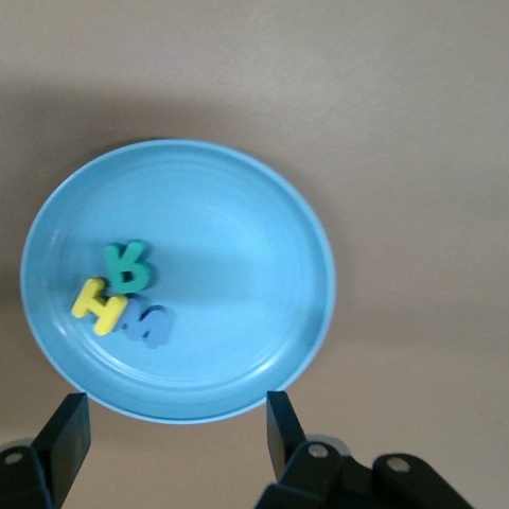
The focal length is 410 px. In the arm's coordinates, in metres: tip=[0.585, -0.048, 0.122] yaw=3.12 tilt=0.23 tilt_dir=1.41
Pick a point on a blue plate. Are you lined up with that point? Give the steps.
Blue plate: at (239, 255)
Where the gripper would land: (192, 285)
Offset right in the image ≈ 0.031 m
Offset up in the image ≈ 0.022 m
Image right, in the arm's axes = (cos(yaw), sin(yaw)) = (cos(3.12), sin(3.12)) = (-1.000, 0.022)
Image up, in the arm's axes = (-sin(yaw), cos(yaw)) = (-0.022, -1.000)
Move = offset right * image right + offset up * image up = 0.031 * (-1.000, 0.022) + 0.022 * (-0.022, -1.000) = (-0.031, -0.021) m
Goal = tip + move = (0.585, -0.048) + (-0.031, -0.021) = (0.554, -0.069) m
Distance to move = sqrt((-0.031)^2 + (-0.021)^2) = 0.037 m
Lined up (within 0.02 m)? 0.037 >= 0.02, so no
